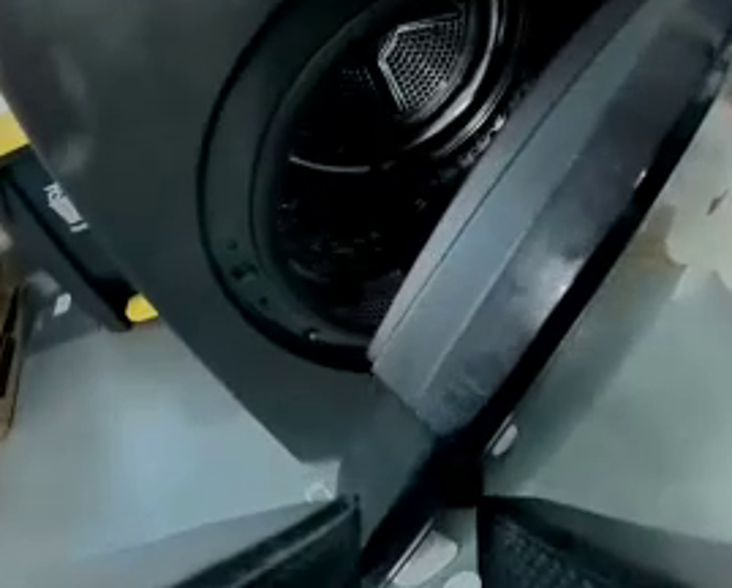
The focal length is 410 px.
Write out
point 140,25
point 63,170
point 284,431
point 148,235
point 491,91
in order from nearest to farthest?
point 140,25
point 63,170
point 148,235
point 284,431
point 491,91

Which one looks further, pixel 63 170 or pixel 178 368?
pixel 178 368

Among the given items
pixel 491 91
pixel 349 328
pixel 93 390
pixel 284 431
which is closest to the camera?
pixel 349 328

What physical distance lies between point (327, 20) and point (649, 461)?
0.823 metres

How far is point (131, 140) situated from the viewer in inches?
8.74

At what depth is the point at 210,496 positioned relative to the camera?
67.7cm

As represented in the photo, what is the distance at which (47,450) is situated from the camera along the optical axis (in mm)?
751

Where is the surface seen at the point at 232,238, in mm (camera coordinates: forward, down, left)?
(303, -41, 100)

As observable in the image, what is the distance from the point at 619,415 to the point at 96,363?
1.135m

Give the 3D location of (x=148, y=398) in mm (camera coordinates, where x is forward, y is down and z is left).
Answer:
(818, 217, 461)

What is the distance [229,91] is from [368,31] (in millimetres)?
85

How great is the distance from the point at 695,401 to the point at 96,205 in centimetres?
99.3

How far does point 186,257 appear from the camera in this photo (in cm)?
29.8

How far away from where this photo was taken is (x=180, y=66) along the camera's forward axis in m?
0.199

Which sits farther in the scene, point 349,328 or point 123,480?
point 123,480

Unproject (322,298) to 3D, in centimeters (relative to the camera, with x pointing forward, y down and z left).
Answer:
(41.8, 0.4, 4.4)

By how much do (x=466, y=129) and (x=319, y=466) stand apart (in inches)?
26.55

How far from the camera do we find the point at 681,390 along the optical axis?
2.281ft

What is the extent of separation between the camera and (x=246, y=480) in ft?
2.275

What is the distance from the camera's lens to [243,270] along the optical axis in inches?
13.18

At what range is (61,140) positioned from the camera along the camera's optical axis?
209 mm

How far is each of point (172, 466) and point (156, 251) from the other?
0.596m

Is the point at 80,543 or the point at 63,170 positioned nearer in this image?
the point at 63,170
